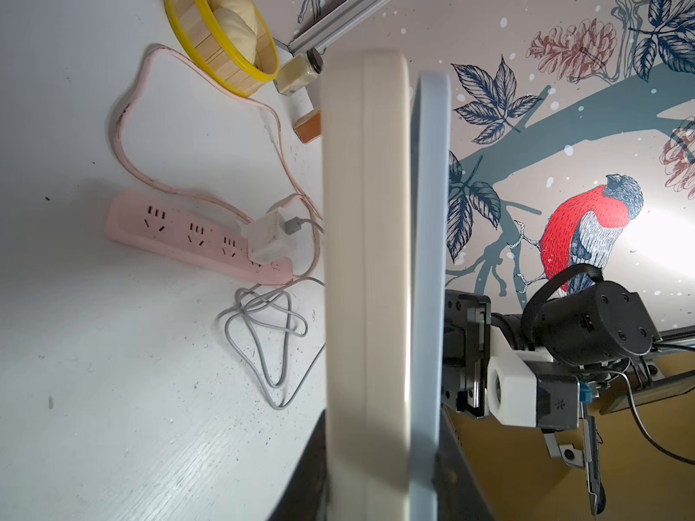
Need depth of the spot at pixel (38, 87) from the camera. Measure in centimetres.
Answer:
Maybe 28.3 centimetres.
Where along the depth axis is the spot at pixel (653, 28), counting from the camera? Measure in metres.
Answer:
Its depth is about 0.536 metres.
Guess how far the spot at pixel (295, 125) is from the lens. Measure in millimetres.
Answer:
Its depth is about 650 millimetres.
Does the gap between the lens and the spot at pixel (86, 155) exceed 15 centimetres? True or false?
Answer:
true
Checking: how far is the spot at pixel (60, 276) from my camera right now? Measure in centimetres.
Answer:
The depth is 25.9 centimetres.
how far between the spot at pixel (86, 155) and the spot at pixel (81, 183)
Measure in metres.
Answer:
roughly 0.029 metres
